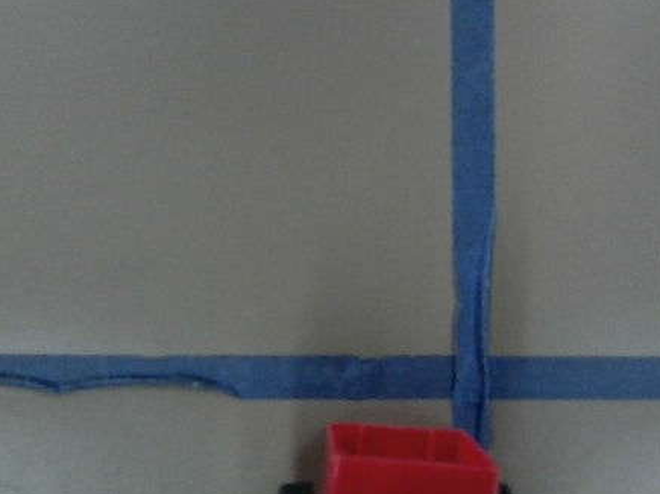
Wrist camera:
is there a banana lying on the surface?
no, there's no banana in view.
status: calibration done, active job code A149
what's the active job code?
the active job code is A149.
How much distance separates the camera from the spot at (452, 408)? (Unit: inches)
Approximately 6.3 inches.
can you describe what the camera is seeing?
the view shows a plain greyish-beige surface with strips of blue tape on it, one running across and one running up and down. the tape is wrinkled or lifting in a few spots. a red plastic-looking object pokes in at the bottom edge.
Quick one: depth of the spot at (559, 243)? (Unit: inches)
Approximately 6.4 inches.
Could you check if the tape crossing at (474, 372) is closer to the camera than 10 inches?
Yes.
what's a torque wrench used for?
it's used to tighten bolts or nuts to a specific torque.
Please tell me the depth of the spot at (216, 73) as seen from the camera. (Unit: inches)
Approximately 6.3 inches.
